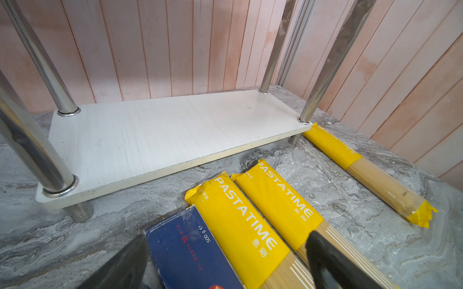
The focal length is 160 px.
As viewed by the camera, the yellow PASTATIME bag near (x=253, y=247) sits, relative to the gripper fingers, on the right.
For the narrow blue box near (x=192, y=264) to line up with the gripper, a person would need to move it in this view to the right.
